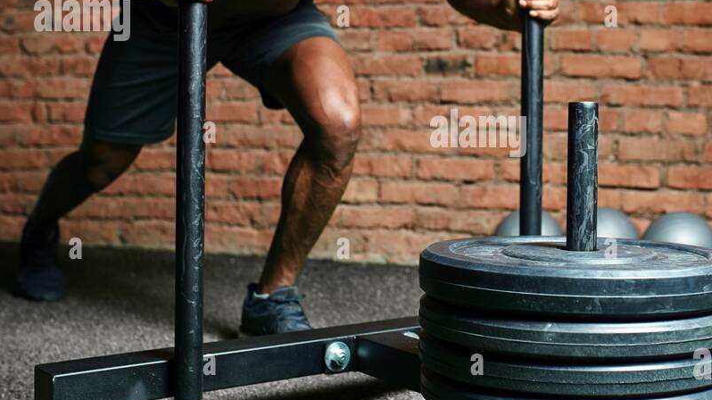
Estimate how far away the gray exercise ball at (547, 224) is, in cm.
365.4
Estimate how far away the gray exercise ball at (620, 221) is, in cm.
359.0
